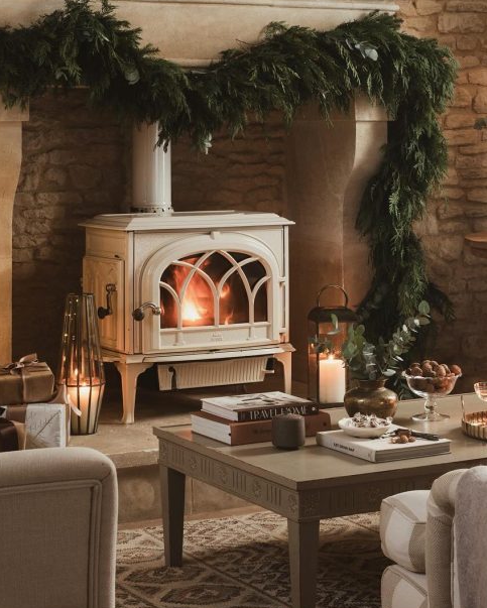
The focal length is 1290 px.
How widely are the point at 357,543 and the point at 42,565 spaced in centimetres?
204

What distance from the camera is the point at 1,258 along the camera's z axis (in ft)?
16.5

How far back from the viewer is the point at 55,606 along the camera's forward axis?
2543 millimetres

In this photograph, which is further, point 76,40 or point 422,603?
point 76,40

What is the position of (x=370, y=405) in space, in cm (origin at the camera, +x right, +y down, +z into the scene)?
(39, 31, 393)

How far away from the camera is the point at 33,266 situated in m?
5.67

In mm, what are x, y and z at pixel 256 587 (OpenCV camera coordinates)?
(40, 859, 3930)

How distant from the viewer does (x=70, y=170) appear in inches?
226

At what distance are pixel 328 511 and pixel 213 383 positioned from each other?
186 cm

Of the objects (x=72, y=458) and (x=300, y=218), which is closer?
(x=72, y=458)

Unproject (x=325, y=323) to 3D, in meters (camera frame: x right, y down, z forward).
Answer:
(0.33, 0.08, 5.22)

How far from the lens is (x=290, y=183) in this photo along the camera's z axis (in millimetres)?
6191

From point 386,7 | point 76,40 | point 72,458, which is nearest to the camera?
point 72,458

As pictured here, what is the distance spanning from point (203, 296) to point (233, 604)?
1.72m

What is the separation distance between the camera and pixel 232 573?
4062 mm

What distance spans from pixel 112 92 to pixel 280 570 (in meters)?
2.05

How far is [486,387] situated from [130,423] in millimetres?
1770

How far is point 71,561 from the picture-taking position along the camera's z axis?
2.54 m

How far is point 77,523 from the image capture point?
2539 mm

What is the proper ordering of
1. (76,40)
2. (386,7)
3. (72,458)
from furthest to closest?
(386,7) → (76,40) → (72,458)

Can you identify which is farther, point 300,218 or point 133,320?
point 300,218

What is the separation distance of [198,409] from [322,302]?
886mm

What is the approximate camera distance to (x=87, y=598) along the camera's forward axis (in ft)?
8.42
